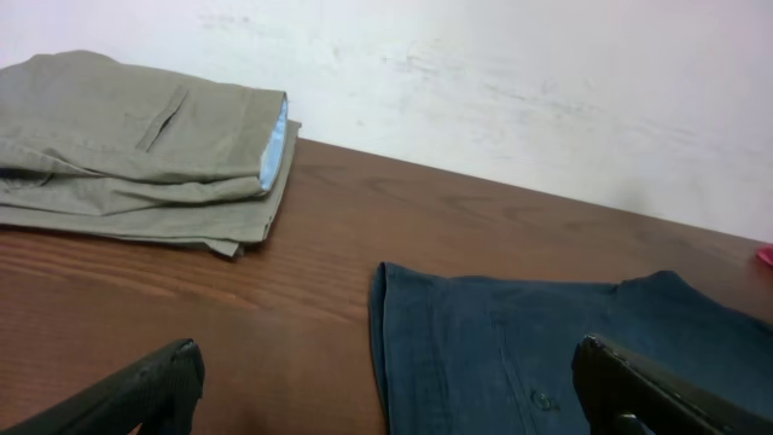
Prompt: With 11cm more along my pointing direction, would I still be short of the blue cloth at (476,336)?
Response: yes

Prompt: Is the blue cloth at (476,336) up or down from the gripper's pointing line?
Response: The gripper should go down.

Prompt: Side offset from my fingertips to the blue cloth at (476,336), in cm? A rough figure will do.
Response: Maybe 7cm to the right.

